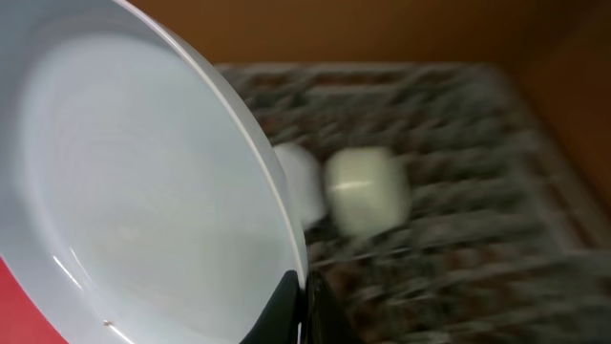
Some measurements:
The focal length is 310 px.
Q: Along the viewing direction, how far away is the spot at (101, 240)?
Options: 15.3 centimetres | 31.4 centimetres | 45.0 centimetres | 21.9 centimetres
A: 15.3 centimetres
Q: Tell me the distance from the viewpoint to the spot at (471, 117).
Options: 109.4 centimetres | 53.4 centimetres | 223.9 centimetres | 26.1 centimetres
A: 53.4 centimetres
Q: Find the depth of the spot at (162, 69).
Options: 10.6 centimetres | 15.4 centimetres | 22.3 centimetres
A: 10.6 centimetres
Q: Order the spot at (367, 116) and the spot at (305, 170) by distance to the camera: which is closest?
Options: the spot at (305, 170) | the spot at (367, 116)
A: the spot at (305, 170)
